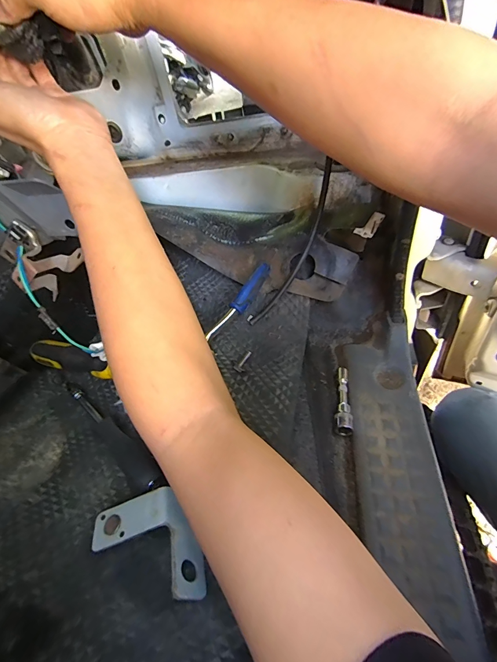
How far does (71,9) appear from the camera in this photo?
25.8 centimetres

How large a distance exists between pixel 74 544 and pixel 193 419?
140mm

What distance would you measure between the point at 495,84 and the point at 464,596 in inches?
11.82

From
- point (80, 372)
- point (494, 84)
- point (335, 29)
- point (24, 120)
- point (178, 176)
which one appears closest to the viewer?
point (494, 84)

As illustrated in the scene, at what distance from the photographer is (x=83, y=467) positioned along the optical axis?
11.96 inches

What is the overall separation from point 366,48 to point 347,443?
0.29 m

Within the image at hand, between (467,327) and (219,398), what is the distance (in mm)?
443

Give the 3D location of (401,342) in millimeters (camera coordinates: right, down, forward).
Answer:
(158, 12, 345)

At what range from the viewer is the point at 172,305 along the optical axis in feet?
0.90

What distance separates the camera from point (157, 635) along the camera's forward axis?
20.6 cm

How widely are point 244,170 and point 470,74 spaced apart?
13.00 inches

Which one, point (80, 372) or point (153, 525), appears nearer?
point (153, 525)

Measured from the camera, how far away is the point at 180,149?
1.679 feet

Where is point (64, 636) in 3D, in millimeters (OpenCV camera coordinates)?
(-118, 196, 214)

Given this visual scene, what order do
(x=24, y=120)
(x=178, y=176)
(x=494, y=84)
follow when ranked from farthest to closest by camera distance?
(x=178, y=176)
(x=24, y=120)
(x=494, y=84)

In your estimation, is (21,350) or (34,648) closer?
(34,648)

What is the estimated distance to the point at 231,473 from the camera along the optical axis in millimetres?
198

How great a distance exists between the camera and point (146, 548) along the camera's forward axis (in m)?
0.25

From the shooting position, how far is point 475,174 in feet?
0.61

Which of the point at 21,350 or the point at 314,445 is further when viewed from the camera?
the point at 21,350

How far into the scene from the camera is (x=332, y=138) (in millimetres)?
230

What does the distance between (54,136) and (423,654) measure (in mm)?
392

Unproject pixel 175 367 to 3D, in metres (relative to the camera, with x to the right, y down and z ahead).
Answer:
(-0.054, 0.027, 0.247)
